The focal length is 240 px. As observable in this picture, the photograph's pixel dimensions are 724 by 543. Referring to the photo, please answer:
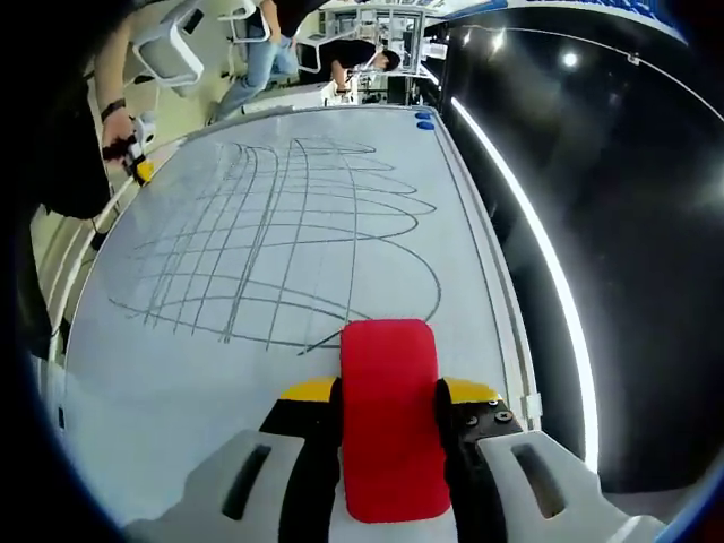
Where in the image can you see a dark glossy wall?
[611, 226]

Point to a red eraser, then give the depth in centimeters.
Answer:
[388,436], 9.1 centimeters

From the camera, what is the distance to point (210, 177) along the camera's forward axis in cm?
24.9

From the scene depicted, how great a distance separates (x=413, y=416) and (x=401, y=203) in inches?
6.68

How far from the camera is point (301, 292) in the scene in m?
0.155

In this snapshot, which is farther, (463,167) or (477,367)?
(463,167)

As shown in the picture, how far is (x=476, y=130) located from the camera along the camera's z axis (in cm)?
255.0

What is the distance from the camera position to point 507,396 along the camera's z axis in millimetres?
118

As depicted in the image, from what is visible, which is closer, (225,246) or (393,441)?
(393,441)

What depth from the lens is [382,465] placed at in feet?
0.275

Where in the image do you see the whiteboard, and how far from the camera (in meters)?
(204, 373), 0.117 meters

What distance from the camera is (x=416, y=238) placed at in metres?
0.182

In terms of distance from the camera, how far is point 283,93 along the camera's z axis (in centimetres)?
146.7

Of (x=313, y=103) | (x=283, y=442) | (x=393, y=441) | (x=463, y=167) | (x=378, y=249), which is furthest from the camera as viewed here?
(x=313, y=103)

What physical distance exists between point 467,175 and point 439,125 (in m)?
0.162

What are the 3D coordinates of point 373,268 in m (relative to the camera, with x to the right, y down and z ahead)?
(-0.007, -0.005, 0.166)

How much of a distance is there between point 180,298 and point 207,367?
2.89 inches

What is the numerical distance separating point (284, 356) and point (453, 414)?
101 mm

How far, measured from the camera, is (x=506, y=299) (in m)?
0.150

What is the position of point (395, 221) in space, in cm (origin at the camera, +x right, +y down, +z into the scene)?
(1.0, -4.5, 19.2)
